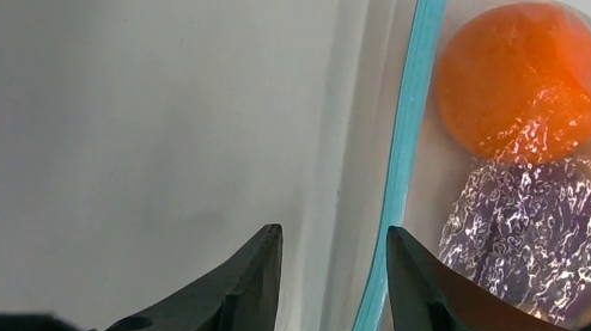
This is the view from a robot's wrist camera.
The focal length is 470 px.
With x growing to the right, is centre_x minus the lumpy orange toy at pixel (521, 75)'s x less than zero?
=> yes
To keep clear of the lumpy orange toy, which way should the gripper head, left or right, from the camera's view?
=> left
